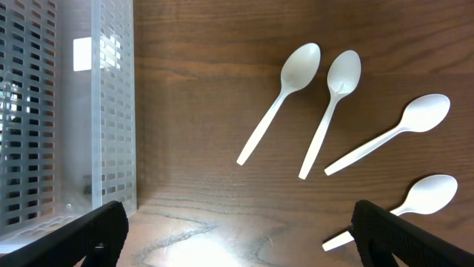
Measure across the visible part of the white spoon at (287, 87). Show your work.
Real size ≈ 16.8 cm
Opposite edges: (237, 162), (316, 45)
Size in the image = sqrt((316 - 237)^2 + (162 - 45)^2) = 141 px
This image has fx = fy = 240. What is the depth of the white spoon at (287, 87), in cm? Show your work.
Depth = focal length * real size / size in the image = 240 * 16.8 / 141 = 28.6 cm
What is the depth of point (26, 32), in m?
0.276
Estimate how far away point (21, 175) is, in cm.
25.9
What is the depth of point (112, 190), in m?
0.239
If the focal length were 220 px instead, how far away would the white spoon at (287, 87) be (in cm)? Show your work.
Depth = focal length * real size / size in the image = 220 * 16.8 / 141 = 26.2 cm
